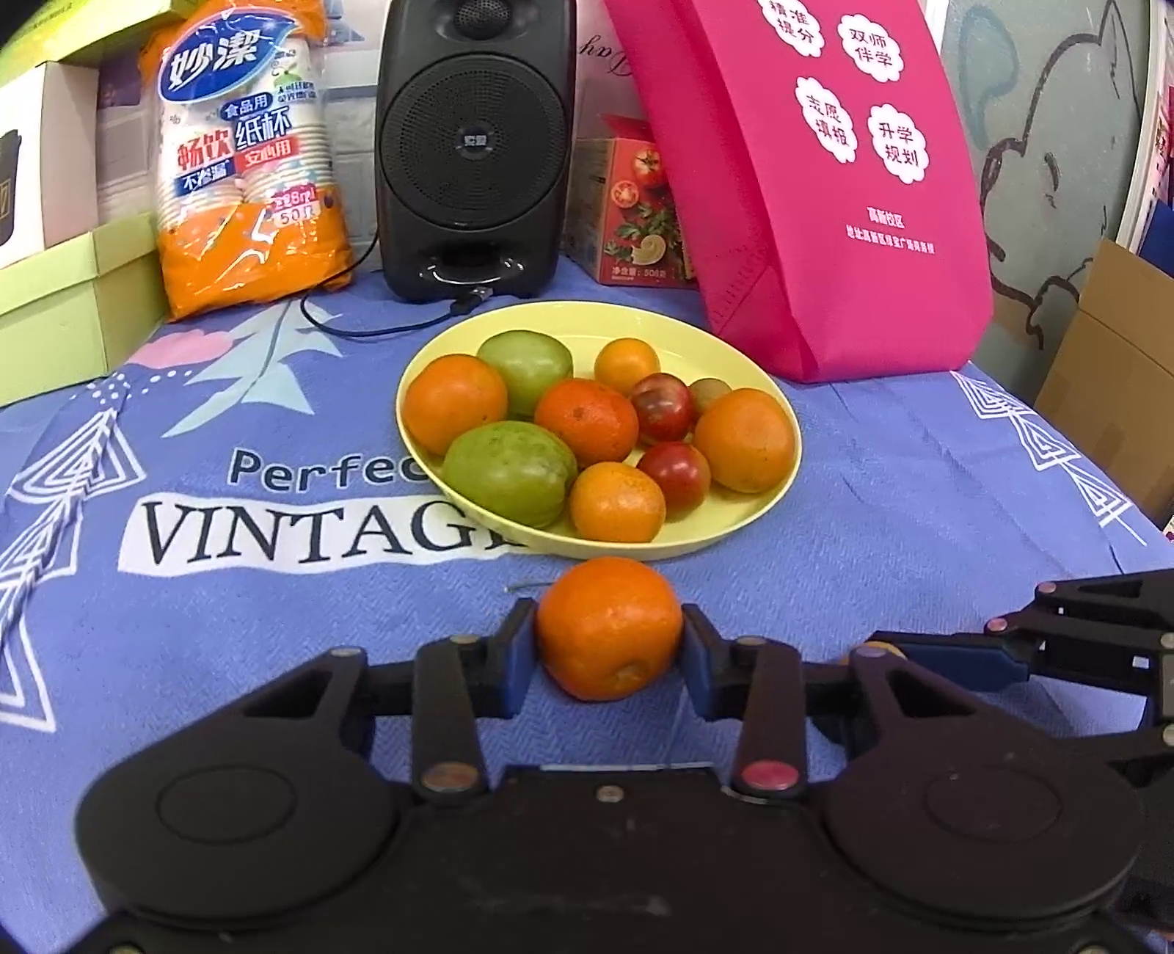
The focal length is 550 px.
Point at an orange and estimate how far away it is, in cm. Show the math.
Position in the image: (607, 624)
Endpoints: (542, 663), (675, 592)
Size in the image = sqrt((675 - 542)^2 + (663 - 592)^2) = 151 px
Real size: about 3.8 cm
Depth = focal length * real size / size in the image = 550 * 3.8 / 151 = 13.8 cm
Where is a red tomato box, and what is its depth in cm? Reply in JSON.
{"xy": [632, 213], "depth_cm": 35.5}
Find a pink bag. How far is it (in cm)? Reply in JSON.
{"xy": [815, 177], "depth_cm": 29.0}
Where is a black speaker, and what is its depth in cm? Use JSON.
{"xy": [474, 147], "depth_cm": 28.2}
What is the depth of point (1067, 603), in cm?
13.0
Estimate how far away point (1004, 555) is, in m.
0.217
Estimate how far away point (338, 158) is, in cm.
35.0
